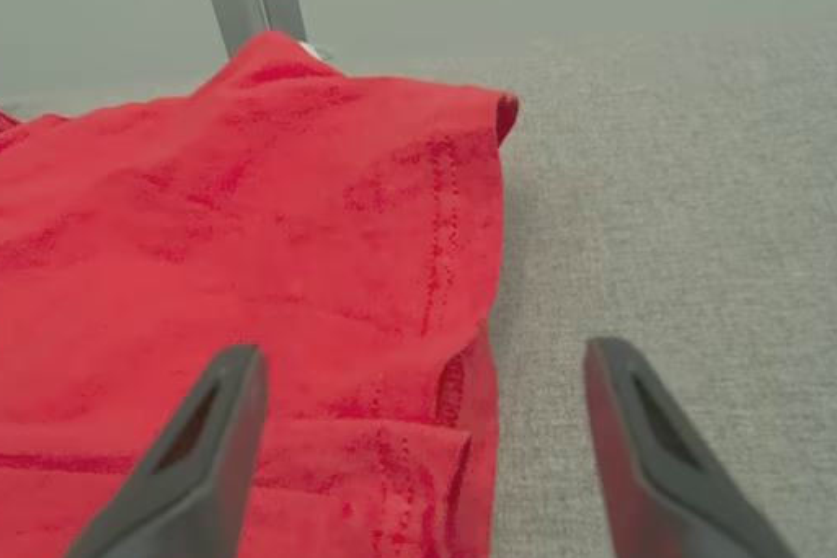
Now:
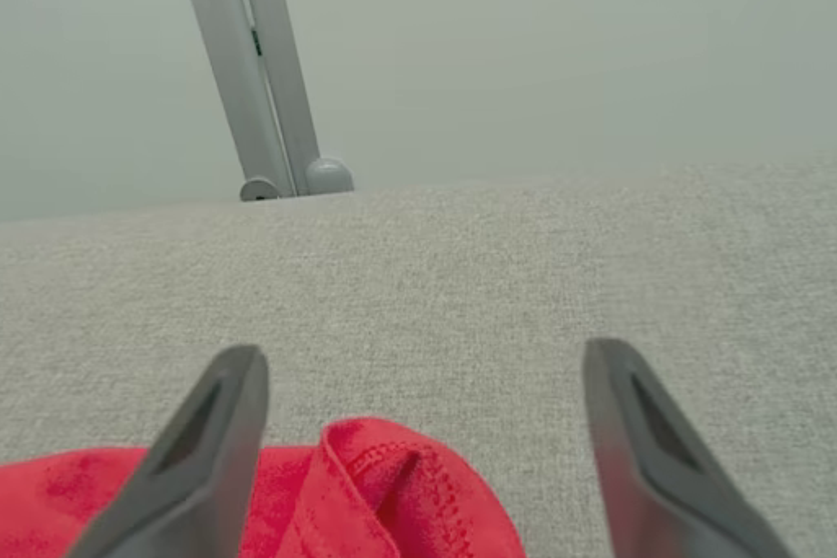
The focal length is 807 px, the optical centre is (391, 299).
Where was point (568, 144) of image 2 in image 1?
[559, 30]
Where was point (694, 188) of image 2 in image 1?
[697, 38]
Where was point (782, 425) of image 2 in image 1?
[791, 222]
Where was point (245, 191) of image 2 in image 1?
hidden
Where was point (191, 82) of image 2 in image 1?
out of view
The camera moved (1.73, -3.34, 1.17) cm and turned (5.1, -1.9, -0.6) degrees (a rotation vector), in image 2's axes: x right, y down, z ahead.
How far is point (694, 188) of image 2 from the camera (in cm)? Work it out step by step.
Same point in image 1: (697, 38)
Lens distortion: small
Without the rotation = (697, 38) rotated by (-5.1, 1.9, 0.6) degrees = (722, 116)
Disparity in y = 116 - 188 = -72 px
Pixels from centre = 116 - 299 = -183 px
Depth = (focal length · move down - pixels from centre · move ahead) / disparity = (807 · (-3.34) - (-183) · 1.17) / (-72) = (-2695.38 - (-214.11)) / (-72) = -2481.27 / (-72) = 34.5 cm
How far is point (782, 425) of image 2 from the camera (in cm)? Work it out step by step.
Same point in image 1: (791, 222)
Lens distortion: small
Without the rotation = (791, 222) rotated by (-5.1, 1.9, 0.6) degrees = (824, 298)
Disparity in y = 298 - 425 = -127 px
Pixels from centre = 298 - 299 = -1 px
Depth = (focal length · move down - pixels from centre · move ahead) / disparity = (807 · (-3.34) - (-1) · 1.17) / (-127) = (-2695.38 - (-1.17)) / (-127) = -2694.21 / (-127) = 21.2 cm
